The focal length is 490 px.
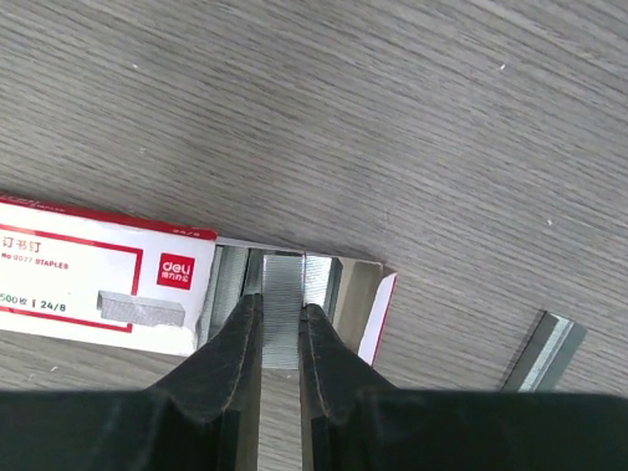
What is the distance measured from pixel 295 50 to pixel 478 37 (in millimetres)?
55

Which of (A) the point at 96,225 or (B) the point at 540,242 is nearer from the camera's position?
(A) the point at 96,225

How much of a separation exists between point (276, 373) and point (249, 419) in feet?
0.27

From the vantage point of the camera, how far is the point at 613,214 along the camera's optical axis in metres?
0.17

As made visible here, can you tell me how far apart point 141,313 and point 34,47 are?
0.265ft

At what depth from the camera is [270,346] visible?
0.15 metres

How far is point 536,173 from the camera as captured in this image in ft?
0.53

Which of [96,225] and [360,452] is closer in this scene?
[360,452]

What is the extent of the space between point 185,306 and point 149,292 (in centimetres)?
1.1

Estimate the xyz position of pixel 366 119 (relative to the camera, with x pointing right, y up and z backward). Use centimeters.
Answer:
(1.6, 3.5, -15.0)

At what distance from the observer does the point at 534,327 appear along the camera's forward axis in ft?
0.57

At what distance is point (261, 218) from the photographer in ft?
0.50

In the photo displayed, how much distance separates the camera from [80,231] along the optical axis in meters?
0.14

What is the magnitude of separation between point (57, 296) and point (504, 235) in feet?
0.47

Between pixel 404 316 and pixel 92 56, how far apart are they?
126mm

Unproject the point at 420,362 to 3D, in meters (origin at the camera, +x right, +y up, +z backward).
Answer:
(0.038, -0.045, -0.172)

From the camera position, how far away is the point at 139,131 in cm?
14.2

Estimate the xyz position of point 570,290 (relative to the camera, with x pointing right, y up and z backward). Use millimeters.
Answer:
(89, -19, -173)

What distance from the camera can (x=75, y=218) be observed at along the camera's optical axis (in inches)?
5.30

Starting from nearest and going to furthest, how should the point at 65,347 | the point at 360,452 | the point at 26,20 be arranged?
the point at 360,452
the point at 26,20
the point at 65,347

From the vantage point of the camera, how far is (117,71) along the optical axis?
0.450ft

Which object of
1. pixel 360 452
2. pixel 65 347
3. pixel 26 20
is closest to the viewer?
pixel 360 452
